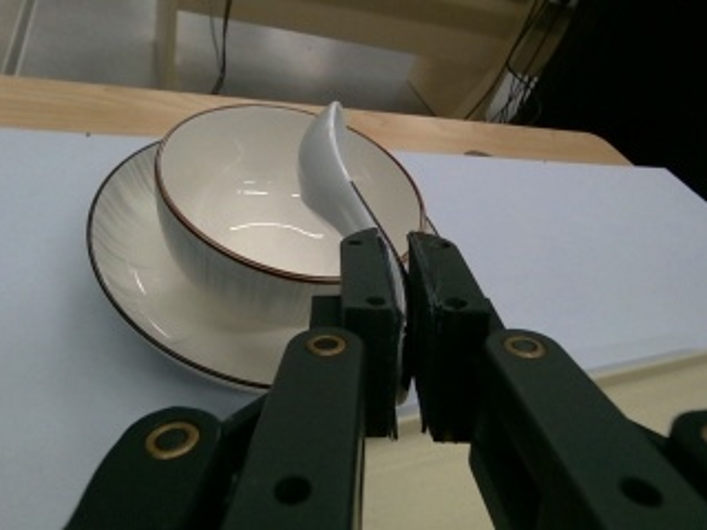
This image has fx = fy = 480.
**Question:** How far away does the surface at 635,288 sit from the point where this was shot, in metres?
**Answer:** 0.356 m

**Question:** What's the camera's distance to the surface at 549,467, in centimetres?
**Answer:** 5.5 cm

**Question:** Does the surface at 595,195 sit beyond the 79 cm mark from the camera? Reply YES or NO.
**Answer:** NO

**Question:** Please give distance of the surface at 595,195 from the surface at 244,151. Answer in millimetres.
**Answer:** 346 mm

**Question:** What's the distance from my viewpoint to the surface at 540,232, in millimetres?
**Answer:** 369 mm

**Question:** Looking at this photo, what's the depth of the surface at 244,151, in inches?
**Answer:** 9.3 in

